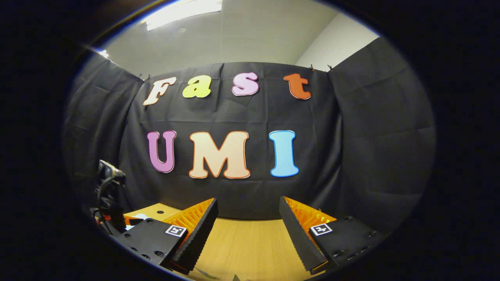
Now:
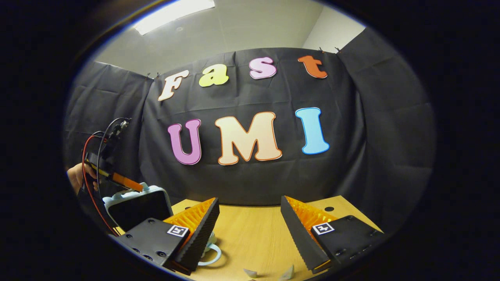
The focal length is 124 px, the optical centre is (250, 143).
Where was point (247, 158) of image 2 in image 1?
[215, 174]
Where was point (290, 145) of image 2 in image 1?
[259, 166]
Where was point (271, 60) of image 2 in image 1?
[256, 76]
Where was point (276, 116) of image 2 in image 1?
[249, 136]
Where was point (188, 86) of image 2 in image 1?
[172, 94]
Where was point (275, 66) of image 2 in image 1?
[258, 84]
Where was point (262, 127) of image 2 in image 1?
[234, 147]
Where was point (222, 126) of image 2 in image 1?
[196, 140]
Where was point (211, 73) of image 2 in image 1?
[195, 84]
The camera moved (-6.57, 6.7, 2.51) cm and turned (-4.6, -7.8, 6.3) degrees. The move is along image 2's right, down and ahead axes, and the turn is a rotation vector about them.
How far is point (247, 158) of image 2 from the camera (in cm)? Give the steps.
In image 1: (215, 174)
Lens distortion: too large to triangulate
Estimated depth ≈ 67.0 cm
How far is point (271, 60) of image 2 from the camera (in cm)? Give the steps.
In image 1: (256, 76)
Lens distortion: too large to triangulate
Estimated depth ≈ 67.8 cm
